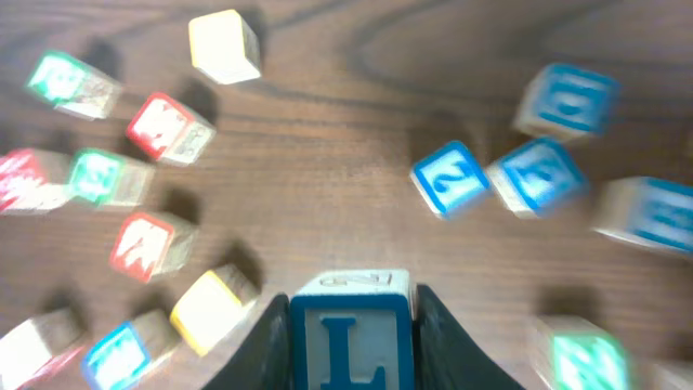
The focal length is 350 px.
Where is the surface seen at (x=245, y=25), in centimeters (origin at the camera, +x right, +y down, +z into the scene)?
(-6.1, -10.5, 21.8)

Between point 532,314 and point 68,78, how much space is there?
0.325m

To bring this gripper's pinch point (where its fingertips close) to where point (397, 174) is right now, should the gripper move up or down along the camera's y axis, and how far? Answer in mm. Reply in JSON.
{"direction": "up", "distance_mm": 46}

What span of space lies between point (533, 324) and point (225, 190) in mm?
208

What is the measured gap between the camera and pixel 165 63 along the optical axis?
0.252m

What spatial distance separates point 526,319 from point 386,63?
6.99 inches

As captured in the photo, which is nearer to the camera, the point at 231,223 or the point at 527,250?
the point at 527,250

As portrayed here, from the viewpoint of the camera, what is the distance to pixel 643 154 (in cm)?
20.0

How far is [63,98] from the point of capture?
228 millimetres

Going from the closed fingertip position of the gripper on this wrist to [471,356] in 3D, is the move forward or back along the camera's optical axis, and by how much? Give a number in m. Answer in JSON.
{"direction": "back", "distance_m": 0.034}

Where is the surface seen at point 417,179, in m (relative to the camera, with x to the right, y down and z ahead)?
(0.040, -0.008, 0.188)

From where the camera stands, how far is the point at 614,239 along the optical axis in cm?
19.9

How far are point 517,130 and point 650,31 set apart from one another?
9.4cm

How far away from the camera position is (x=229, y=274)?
8.58 inches

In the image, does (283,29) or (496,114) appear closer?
(496,114)

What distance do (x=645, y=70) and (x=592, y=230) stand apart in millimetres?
98

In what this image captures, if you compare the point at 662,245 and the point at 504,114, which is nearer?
the point at 662,245

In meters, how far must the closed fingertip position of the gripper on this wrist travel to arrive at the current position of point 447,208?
0.109

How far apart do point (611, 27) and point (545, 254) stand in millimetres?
141

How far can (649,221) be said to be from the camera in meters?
0.169

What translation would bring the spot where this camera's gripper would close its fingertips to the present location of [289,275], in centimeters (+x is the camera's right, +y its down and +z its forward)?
(-3.4, 1.8, 13.1)

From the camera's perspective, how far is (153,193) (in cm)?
24.5

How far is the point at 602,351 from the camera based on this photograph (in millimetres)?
169

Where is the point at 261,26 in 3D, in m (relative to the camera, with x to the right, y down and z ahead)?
(-0.056, -0.116, 0.242)

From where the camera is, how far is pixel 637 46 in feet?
0.672
